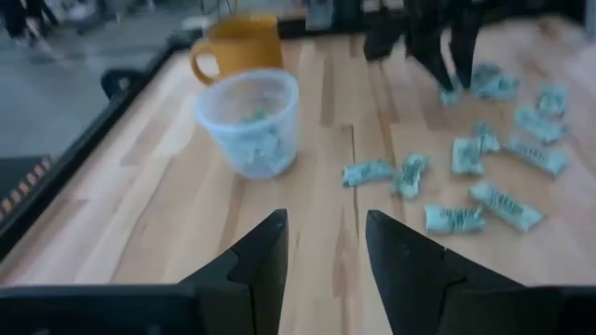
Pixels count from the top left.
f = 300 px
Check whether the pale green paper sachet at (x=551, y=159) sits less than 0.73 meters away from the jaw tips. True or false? True
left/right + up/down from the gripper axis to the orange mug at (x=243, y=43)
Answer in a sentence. In the gripper frame, pointing the fingers straight at the orange mug at (x=243, y=43) calls for a shift of 3.4 inches to the left and 3.1 inches up.
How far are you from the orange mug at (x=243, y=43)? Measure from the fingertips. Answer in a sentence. The orange mug at (x=243, y=43) lies roughly 13.7 inches from the fingertips.
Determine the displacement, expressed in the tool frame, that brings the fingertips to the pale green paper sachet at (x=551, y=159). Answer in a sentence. The hand-frame displacement from the fingertips to the pale green paper sachet at (x=551, y=159) is 9.4 inches to the right, 1.4 inches down and 7.3 inches forward.
